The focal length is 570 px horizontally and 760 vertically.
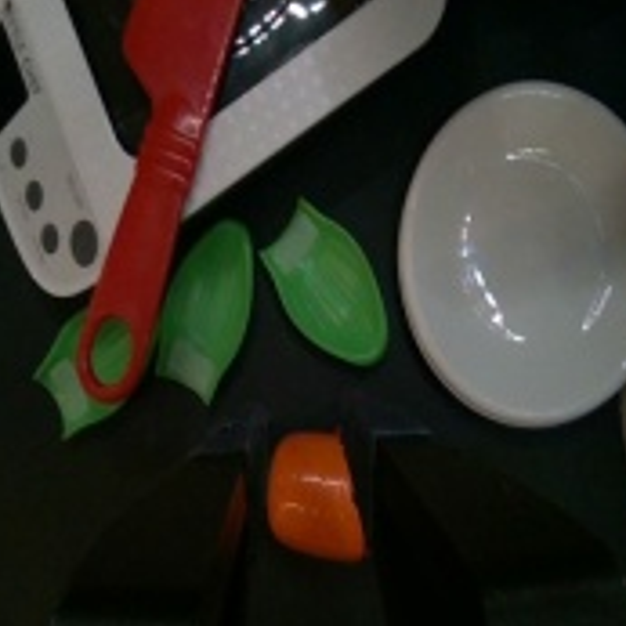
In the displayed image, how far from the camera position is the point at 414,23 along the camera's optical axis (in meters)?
0.224

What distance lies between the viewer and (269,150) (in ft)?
0.719

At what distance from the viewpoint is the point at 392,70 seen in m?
0.227

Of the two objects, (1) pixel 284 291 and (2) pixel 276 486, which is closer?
(2) pixel 276 486

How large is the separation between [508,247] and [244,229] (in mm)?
107

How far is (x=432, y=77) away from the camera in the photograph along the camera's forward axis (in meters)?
0.249

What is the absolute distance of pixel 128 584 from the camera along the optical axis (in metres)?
0.071

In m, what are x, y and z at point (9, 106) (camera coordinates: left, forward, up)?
(0.129, 0.237, 0.066)

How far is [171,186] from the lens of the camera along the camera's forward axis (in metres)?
0.213

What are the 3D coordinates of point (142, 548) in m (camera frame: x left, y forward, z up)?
(0.025, 0.079, -0.025)

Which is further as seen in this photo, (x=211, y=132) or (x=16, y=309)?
(x=16, y=309)

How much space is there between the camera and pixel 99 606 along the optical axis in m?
0.069

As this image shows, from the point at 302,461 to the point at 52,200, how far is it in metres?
0.130

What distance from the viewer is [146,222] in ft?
0.694

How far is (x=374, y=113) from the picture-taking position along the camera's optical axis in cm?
24.8

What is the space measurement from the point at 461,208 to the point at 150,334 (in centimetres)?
12.9

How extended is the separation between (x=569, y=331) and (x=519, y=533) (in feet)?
0.537

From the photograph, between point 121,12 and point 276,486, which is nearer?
point 276,486

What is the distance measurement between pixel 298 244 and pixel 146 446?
0.092 metres

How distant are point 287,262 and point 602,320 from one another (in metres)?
0.125

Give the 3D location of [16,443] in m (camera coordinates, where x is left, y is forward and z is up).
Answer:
(0.132, 0.242, -0.043)
